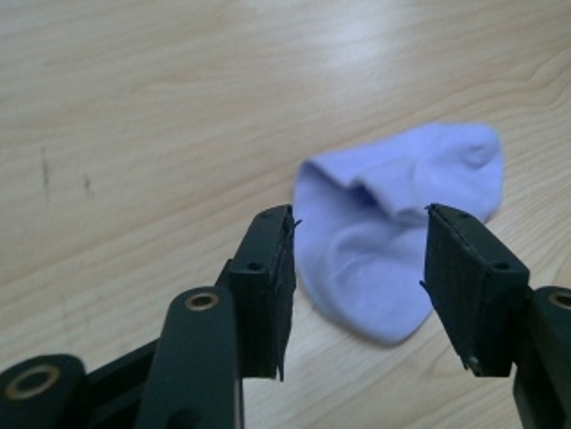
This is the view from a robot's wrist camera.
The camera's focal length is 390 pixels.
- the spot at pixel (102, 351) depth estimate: 17.8 cm
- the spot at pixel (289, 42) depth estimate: 28.4 cm
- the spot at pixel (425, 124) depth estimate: 23.6 cm
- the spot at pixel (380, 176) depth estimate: 18.0 cm
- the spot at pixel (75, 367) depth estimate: 6.1 cm
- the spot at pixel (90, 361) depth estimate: 17.6 cm
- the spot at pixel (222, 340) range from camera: 6.2 cm
